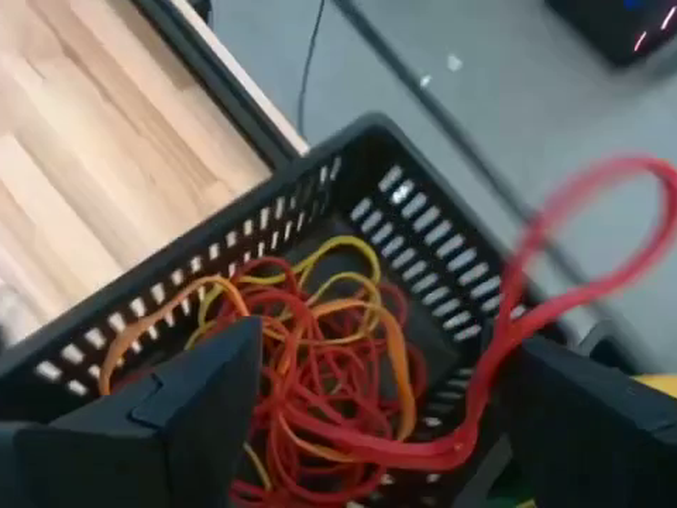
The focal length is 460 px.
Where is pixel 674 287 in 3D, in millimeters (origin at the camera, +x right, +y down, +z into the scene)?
(1219, 120, 1634)

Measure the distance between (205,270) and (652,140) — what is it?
223.8 centimetres

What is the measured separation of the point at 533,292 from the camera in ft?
0.541

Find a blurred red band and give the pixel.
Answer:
(553, 282)

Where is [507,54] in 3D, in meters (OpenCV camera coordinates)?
(0.657, -0.777, 1.768)

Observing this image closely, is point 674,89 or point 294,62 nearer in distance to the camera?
point 294,62

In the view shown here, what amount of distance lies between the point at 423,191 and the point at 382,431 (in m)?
0.092

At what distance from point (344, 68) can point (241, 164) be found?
1272 millimetres

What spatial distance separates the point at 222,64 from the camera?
354 mm

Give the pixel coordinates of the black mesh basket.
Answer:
(356, 184)

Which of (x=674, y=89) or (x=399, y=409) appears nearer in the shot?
(x=399, y=409)

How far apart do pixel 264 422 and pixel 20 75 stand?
12.31 inches

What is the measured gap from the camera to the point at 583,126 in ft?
5.800

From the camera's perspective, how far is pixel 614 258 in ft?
5.196

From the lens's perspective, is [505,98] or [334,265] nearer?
[334,265]

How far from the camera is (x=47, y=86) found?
0.322 meters

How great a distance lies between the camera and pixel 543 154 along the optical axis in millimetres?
1649

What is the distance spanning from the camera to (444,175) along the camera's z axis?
1.477 m

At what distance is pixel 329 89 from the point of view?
1.449 m
